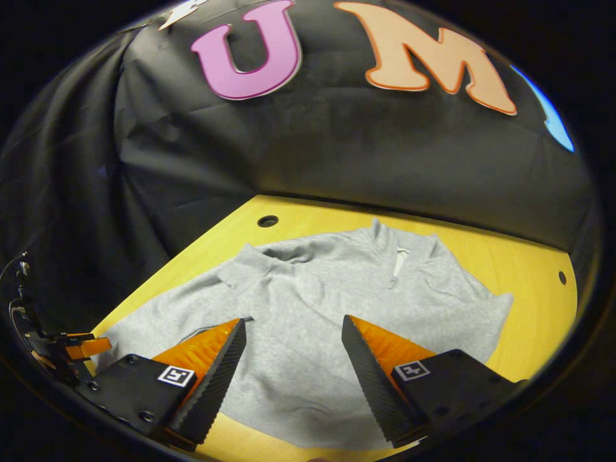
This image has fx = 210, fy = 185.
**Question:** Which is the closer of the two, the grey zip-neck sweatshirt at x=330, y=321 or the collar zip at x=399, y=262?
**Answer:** the grey zip-neck sweatshirt

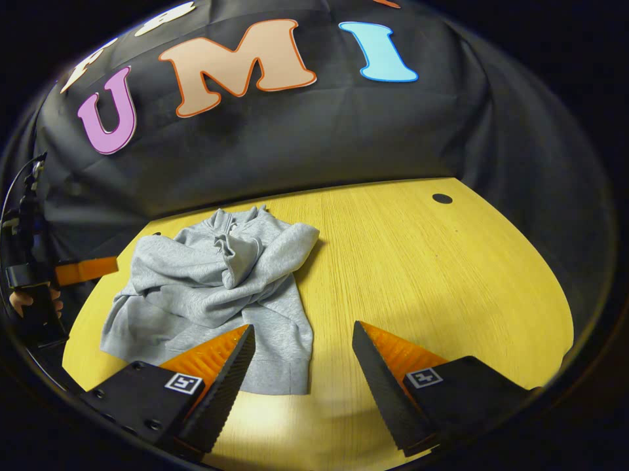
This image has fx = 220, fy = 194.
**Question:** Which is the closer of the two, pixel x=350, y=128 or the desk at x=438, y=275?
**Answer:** the desk at x=438, y=275

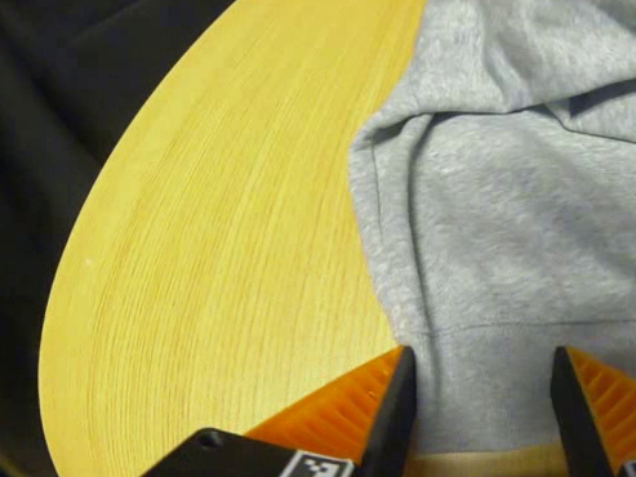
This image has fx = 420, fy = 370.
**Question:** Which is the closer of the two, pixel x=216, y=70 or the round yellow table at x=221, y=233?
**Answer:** the round yellow table at x=221, y=233

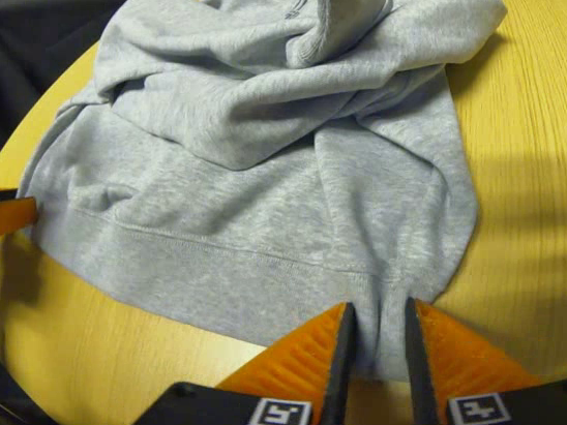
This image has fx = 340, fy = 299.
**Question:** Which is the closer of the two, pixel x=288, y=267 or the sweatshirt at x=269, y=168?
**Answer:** pixel x=288, y=267

